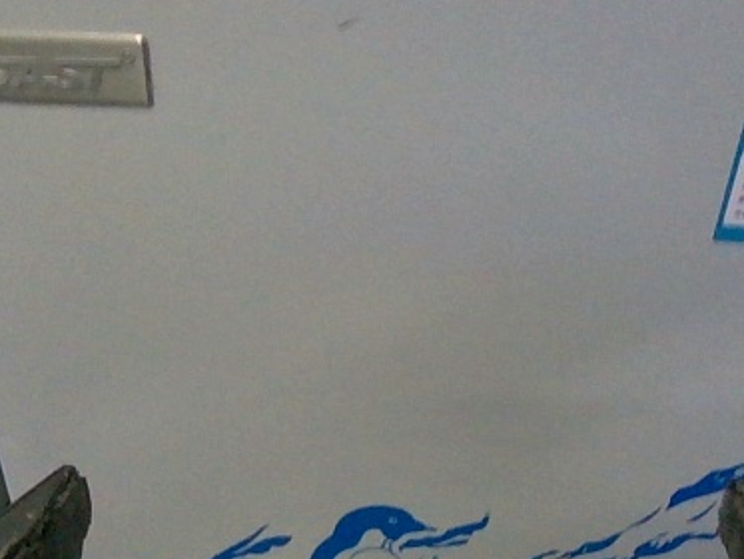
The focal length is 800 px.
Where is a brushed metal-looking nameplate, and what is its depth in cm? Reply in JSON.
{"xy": [54, 66], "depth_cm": 28.3}
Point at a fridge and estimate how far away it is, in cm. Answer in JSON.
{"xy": [395, 284], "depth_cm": 31.2}
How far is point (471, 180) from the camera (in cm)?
28.8
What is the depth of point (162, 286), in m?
0.325
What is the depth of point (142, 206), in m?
0.308
